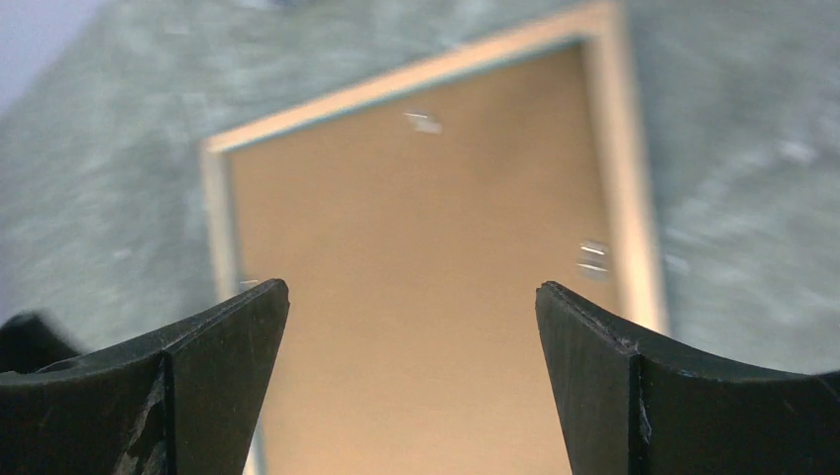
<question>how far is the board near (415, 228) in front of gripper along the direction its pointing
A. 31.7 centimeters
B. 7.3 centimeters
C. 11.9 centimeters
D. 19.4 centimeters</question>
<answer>C. 11.9 centimeters</answer>
